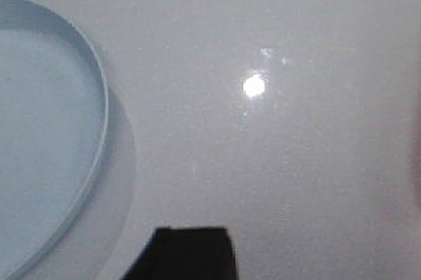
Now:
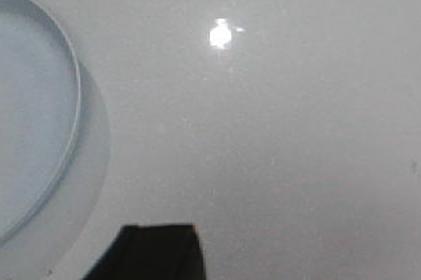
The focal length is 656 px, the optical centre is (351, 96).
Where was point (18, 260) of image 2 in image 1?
out of view
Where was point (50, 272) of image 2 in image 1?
out of view
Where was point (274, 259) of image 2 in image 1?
out of view
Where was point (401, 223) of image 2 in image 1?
out of view
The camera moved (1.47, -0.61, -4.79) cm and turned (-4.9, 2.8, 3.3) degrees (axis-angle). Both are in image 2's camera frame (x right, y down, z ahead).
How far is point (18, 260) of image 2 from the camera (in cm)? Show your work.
Same point in image 1: out of view, so can't triangulate
Depth by eye ≈ 35.2 cm
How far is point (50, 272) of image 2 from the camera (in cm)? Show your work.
Same point in image 1: out of view, so can't triangulate
Depth by eye ≈ 34.9 cm
